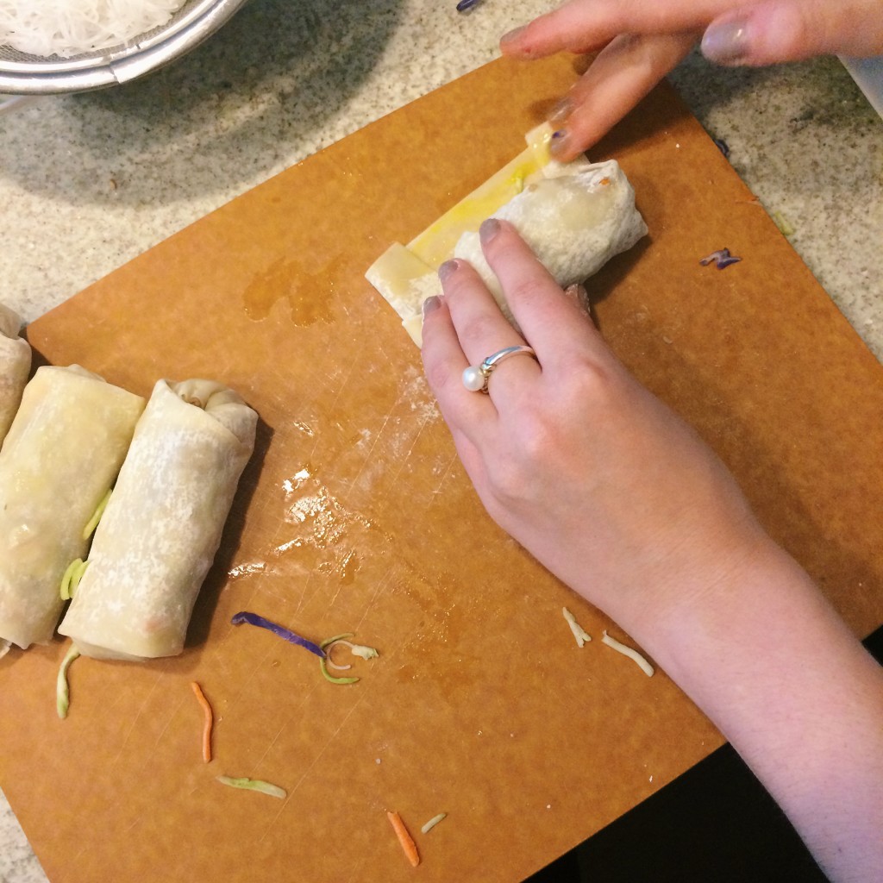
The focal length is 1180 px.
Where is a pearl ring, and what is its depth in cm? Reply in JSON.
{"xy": [488, 366], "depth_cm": 41.1}
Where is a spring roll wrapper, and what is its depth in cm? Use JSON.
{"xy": [162, 523], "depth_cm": 44.4}
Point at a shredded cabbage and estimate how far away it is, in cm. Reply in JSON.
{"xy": [253, 785], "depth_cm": 45.6}
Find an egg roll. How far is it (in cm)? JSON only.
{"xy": [537, 210], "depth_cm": 44.7}
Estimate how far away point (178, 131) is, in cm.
49.6
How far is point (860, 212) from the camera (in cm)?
47.9
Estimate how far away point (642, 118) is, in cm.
47.8
